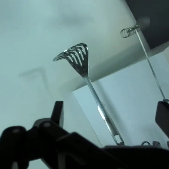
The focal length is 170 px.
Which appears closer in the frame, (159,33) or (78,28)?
(78,28)

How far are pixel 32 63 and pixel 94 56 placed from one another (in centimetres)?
27.3

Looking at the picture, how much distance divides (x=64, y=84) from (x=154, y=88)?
295 mm

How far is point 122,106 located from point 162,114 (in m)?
0.32

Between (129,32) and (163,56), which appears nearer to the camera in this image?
(129,32)

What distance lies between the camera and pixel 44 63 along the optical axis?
21.77 inches

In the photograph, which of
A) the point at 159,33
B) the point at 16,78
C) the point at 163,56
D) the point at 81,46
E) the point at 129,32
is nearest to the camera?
the point at 129,32

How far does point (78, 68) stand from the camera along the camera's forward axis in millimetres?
441

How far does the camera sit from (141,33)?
0.93 metres

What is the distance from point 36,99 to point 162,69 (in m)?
0.35

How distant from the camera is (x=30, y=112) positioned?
48.9 cm

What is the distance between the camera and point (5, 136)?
0.321 feet

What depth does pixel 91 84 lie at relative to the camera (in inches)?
17.18

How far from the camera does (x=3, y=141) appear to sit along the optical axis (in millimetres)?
93

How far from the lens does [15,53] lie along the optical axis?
502 millimetres

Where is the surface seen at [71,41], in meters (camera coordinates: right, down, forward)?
(-0.051, -0.160, 0.644)

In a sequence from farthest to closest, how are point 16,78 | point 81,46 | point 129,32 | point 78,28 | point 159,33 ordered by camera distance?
point 159,33 → point 78,28 → point 16,78 → point 81,46 → point 129,32

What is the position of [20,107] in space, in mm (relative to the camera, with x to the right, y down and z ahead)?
(-180, 65, 475)

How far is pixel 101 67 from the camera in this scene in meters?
0.71

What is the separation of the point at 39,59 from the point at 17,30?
10.8cm

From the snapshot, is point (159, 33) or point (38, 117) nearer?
point (38, 117)

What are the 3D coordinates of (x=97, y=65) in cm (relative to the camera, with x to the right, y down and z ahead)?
(5.3, -7.7, 70.0)

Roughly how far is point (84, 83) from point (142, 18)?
527 millimetres
